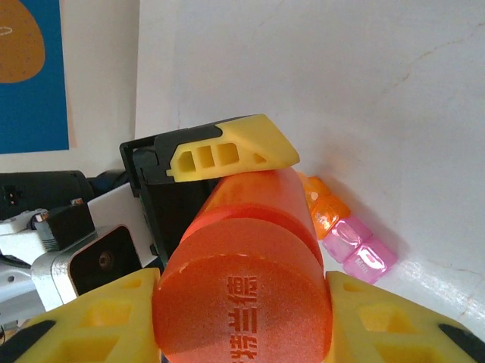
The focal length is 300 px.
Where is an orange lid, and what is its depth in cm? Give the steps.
Pixel: (241, 293)
Endpoints: (154, 290), (327, 290)
Span in the image = 327 - 154 = 173 px
Real span ≈ 4.3 cm
Distance from the camera = focal length × real span / span in the image = 300 × 4.3 / 173 = 7.5 cm
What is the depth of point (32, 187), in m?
0.206
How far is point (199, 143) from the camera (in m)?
0.145
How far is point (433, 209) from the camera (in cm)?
23.3
